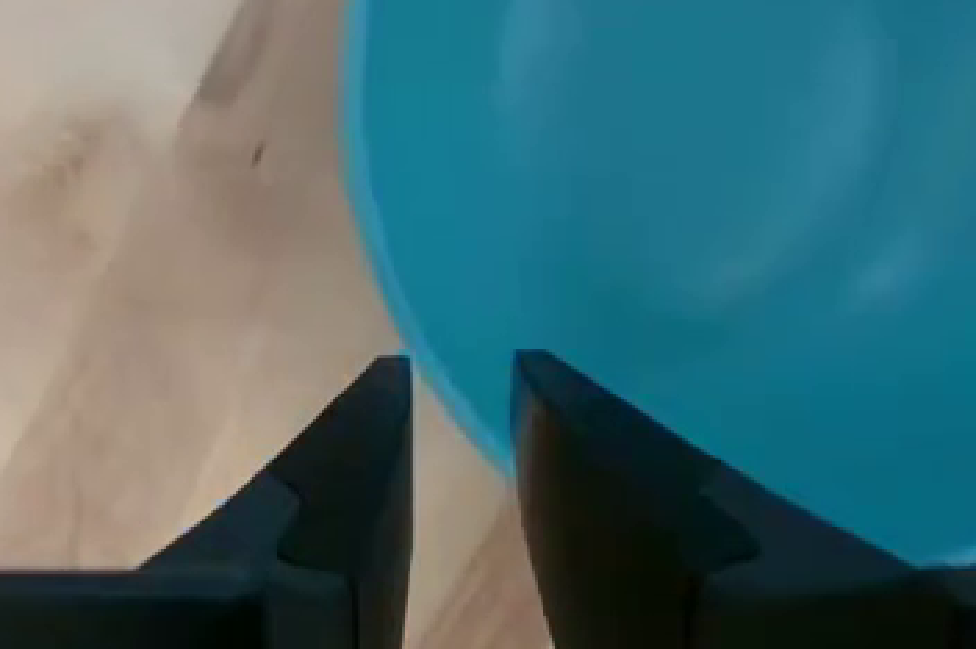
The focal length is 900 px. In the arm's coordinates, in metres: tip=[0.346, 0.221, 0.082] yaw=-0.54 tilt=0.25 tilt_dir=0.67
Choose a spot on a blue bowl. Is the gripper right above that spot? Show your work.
Blue bowl: pixel (799, 15)
Spot straight below the gripper: (428, 344)
Offset right in the picture ≈ 0.083 m
Offset up in the picture ≈ 0.056 m
Picture right, in the arm's axes = (cos(yaw), sin(yaw)) = (cos(-0.54), sin(-0.54)) = (0.858, -0.514)
Picture up, in the arm's axes = (-sin(yaw), cos(yaw)) = (0.514, 0.858)
Move = offset right × picture right + offset up × picture up = 0.083 × (0.858, -0.514) + 0.056 × (0.514, 0.858) = (0.100, 0.005) m
Target = tip + move = (0.346, 0.221) + (0.100, 0.005) = (0.446, 0.226) m
Distance to move = √(0.100² + 0.005²) = 0.100 m
Lined up (within 0.02 m)? 0.100 ≥ 0.02, so no
